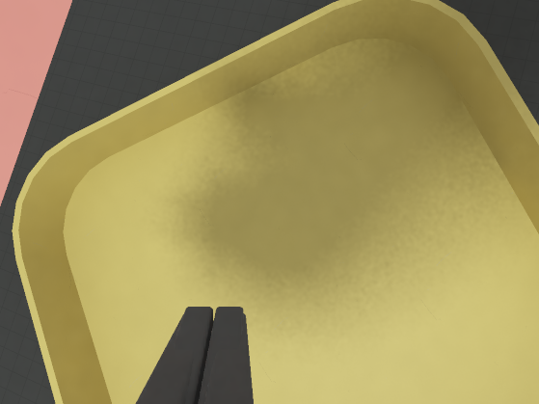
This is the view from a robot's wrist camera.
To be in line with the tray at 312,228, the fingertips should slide 4.5 cm to the right.
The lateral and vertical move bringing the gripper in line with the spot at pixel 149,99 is 4.3 cm to the left and 6.8 cm up.
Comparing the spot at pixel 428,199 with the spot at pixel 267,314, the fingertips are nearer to the spot at pixel 267,314.
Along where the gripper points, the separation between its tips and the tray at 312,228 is 10.0 cm.
